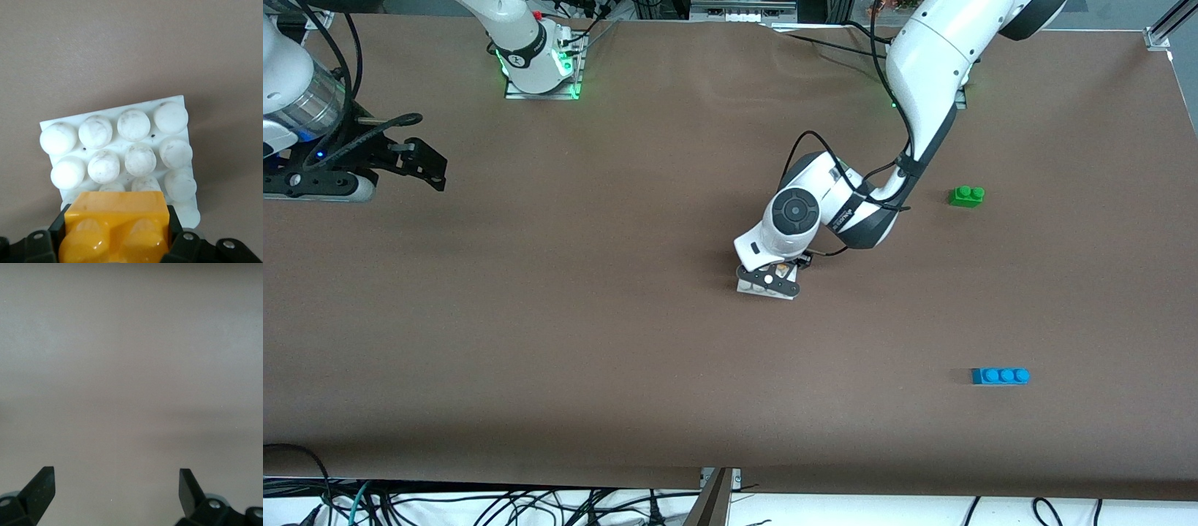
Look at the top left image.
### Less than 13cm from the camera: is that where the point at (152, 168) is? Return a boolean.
false

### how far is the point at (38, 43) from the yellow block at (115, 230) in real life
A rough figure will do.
A straight line from the yellow block at (115, 230) to the point at (38, 43) would be 16cm long.

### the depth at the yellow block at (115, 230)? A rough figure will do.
The z-distance from the camera to the yellow block at (115, 230) is 12cm.

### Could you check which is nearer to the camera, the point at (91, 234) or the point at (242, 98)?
Depth-wise, of the point at (91, 234) and the point at (242, 98), the nearer is the point at (91, 234).

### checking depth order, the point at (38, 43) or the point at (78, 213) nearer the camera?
The nearer to the camera, of the point at (38, 43) and the point at (78, 213), is the point at (78, 213).

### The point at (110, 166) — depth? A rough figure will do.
The depth of the point at (110, 166) is 17cm.

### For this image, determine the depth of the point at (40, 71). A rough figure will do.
Measured from the camera, the point at (40, 71) is 18cm away.

